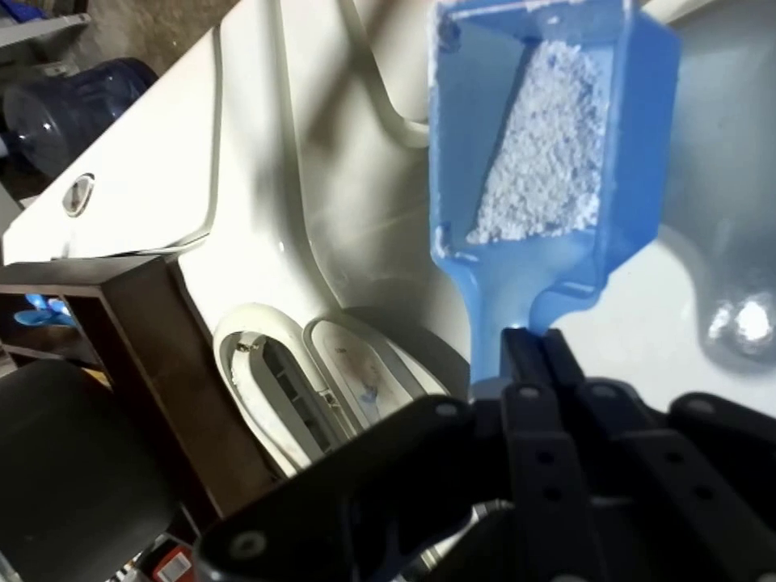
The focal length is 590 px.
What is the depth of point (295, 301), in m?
0.366
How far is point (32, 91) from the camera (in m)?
1.482
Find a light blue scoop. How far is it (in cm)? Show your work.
Pixel: (639, 153)
Endpoints: (429, 192), (663, 192)
Size in pixels = 663 - 429 = 234 px
Real size: about 6.6 cm
Distance = focal length * real size / size in pixels = 590 * 6.6 / 234 = 16.6 cm
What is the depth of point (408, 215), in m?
0.296
